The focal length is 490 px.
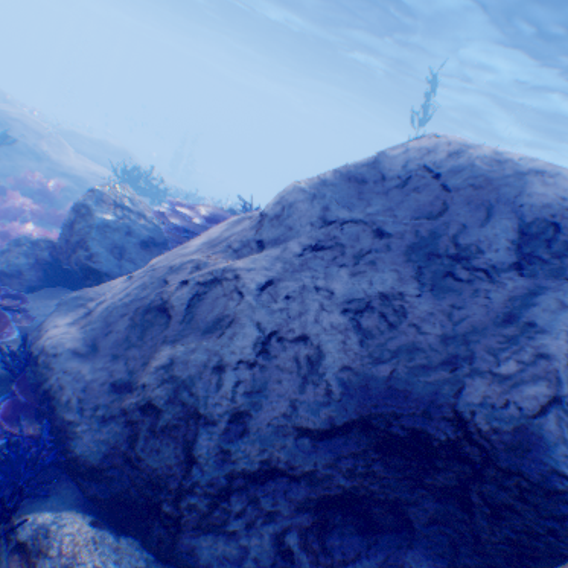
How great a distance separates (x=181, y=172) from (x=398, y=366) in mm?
51396

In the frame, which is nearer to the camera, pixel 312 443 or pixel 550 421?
pixel 550 421

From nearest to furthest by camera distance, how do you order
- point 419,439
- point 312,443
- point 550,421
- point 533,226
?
1. point 550,421
2. point 419,439
3. point 312,443
4. point 533,226

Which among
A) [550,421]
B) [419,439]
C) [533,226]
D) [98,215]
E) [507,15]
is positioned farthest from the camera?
[507,15]

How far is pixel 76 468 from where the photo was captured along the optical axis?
14.5 feet

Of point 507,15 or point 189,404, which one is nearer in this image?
point 189,404

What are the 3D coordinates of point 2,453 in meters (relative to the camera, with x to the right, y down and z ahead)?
(-2.62, 1.59, 4.70)

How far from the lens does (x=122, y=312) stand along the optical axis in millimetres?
5255

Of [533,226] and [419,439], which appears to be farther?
[533,226]

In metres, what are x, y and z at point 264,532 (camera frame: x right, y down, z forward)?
(-0.15, 2.01, 3.91)

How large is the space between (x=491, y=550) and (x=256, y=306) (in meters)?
2.66

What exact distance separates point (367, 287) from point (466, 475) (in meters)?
1.74

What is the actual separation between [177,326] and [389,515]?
8.32 feet

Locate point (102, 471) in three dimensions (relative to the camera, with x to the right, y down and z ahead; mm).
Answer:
(-1565, 1641, 4328)

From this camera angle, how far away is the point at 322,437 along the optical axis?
13.2 ft

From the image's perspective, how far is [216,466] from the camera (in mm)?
3884

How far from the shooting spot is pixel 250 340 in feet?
13.4

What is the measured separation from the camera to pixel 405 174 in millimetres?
5111

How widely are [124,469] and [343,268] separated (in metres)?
2.60

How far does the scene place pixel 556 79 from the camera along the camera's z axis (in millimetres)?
19906

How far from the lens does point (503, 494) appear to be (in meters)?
3.43

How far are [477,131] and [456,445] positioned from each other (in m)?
37.0

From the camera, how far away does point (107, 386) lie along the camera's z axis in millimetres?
4695
